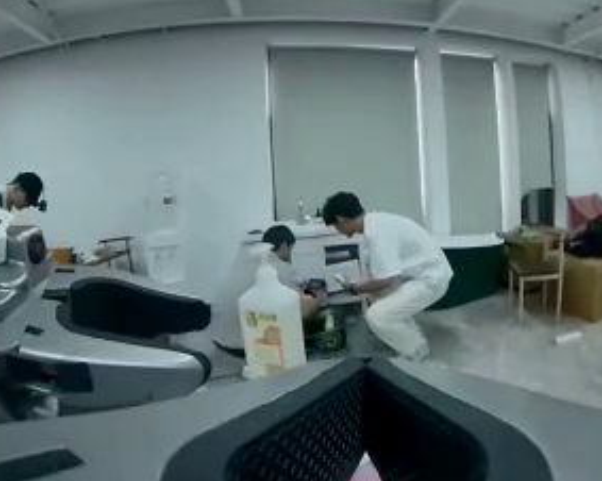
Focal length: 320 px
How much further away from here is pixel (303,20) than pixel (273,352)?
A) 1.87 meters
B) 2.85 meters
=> A
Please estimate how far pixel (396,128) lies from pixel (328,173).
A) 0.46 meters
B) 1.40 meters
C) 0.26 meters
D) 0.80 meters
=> D
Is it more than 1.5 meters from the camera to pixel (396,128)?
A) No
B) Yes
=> B
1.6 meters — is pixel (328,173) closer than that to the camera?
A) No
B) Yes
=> A
